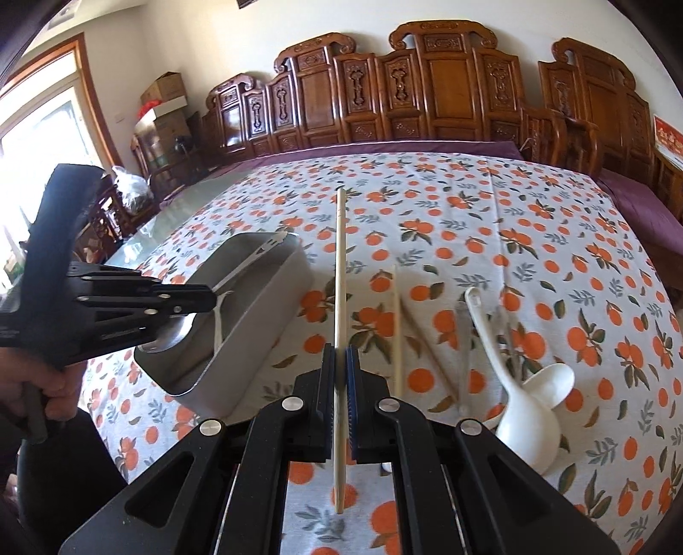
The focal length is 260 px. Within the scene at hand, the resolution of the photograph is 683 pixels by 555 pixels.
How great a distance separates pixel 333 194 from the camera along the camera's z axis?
1.559 feet

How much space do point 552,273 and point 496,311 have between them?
0.333ft

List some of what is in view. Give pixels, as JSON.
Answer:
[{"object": "bright window", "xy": [39, 141]}]

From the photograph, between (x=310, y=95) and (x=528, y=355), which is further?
(x=310, y=95)

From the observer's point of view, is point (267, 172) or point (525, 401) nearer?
point (525, 401)

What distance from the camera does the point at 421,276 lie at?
27.1cm

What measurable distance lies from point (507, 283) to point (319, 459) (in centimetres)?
25.5

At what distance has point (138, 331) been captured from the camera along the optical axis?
0.381ft

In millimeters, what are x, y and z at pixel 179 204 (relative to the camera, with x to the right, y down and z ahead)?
(-573, -298, 780)

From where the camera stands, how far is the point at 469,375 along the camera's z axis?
18.2 cm

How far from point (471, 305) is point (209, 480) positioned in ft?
0.77

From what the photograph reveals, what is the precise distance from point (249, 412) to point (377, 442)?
0.17 meters

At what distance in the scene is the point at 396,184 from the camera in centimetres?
45.4

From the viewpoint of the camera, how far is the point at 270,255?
1.073ft

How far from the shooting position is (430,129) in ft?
3.35

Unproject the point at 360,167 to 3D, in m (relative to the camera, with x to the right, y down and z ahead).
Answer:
(0.047, -0.279, 0.564)

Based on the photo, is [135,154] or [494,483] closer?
[494,483]

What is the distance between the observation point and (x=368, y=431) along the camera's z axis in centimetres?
7.2
